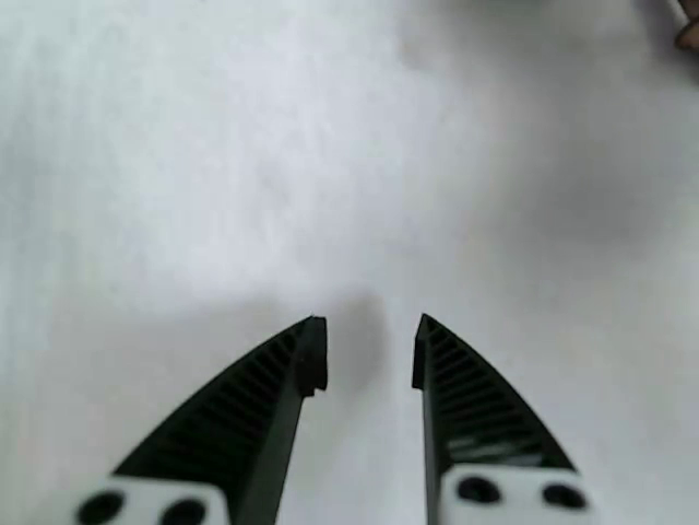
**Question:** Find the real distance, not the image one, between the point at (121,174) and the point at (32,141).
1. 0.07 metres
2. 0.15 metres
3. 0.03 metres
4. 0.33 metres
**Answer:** 3

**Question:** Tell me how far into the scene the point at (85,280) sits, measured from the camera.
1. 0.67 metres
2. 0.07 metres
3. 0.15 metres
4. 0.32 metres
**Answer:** 3

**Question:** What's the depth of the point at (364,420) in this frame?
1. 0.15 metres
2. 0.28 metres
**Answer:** 1

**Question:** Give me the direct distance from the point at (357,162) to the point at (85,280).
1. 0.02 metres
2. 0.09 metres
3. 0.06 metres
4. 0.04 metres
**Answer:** 2

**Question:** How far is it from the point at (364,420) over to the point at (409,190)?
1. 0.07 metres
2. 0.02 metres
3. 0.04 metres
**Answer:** 1

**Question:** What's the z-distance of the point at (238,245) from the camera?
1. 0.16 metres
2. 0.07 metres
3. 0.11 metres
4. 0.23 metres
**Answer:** 1

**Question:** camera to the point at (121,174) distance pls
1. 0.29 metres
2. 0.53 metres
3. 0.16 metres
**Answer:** 3

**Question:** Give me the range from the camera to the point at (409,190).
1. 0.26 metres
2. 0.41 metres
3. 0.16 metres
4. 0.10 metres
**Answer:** 3

